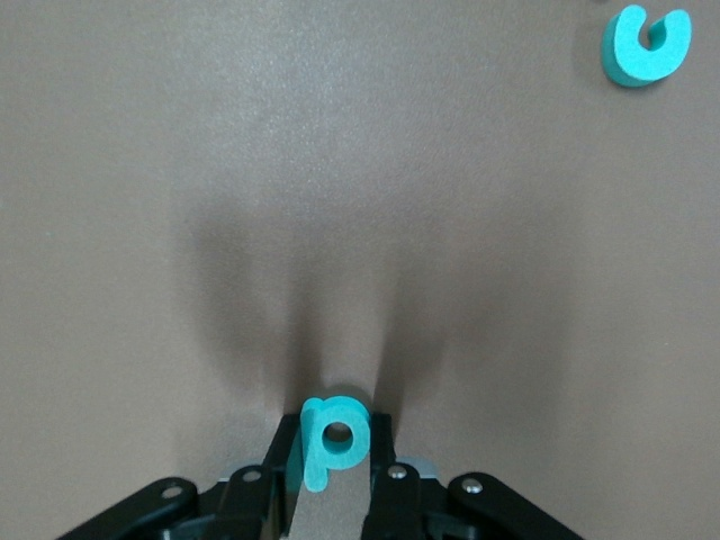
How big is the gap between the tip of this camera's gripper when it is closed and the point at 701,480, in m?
0.140

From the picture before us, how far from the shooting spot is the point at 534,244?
151mm

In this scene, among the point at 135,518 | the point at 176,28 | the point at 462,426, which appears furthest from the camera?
the point at 462,426

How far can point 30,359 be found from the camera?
150 mm

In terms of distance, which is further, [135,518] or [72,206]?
[72,206]

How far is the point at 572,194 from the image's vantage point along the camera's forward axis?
149mm

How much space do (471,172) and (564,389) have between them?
86 millimetres

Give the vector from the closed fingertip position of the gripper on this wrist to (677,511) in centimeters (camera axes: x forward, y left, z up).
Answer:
(0.2, -13.1, -2.8)

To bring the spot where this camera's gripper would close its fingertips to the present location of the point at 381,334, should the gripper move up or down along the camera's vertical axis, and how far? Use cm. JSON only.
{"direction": "up", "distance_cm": 4.1}

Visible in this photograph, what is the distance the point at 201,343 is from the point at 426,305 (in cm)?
8.0

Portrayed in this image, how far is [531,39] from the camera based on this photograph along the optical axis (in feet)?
0.467

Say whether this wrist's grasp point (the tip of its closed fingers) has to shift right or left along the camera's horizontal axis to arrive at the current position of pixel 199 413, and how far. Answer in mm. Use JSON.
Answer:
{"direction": "left", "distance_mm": 48}

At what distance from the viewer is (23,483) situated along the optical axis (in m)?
0.156

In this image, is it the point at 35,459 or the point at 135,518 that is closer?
the point at 135,518

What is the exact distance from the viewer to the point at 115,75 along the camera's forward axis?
0.139 meters

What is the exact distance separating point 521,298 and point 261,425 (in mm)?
103

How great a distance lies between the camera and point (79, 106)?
14.0 centimetres

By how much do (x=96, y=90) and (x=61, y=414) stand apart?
112 mm

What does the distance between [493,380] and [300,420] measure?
7.0cm

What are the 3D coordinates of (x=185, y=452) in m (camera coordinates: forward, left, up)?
(0.157, 0.065, -0.064)

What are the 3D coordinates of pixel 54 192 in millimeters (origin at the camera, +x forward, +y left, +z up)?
(143, 103, 27)

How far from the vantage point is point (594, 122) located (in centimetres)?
14.6

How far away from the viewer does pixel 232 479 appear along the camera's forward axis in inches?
4.60

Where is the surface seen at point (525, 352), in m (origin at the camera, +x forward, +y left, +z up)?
(0.156, -0.058, -0.028)

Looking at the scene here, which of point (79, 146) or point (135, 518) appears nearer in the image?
point (135, 518)

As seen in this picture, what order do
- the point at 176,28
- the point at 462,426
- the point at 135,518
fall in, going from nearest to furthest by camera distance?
1. the point at 135,518
2. the point at 176,28
3. the point at 462,426

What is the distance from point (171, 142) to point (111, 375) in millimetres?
83
